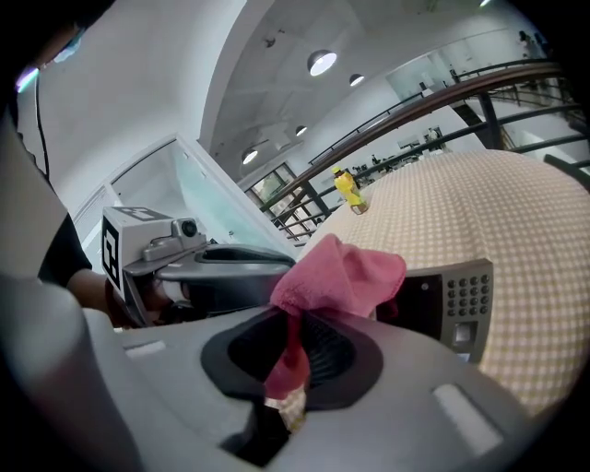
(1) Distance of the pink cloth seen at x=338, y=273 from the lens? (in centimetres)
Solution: 9.3
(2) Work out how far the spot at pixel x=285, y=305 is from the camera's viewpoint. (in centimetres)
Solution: 9.1
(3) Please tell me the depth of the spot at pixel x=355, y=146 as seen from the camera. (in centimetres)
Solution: 78.9
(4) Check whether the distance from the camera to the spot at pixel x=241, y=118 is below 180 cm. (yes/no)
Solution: No.
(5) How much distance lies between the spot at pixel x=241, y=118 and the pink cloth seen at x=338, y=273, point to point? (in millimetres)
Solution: 5132
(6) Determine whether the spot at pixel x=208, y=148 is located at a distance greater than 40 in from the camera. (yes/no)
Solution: Yes.
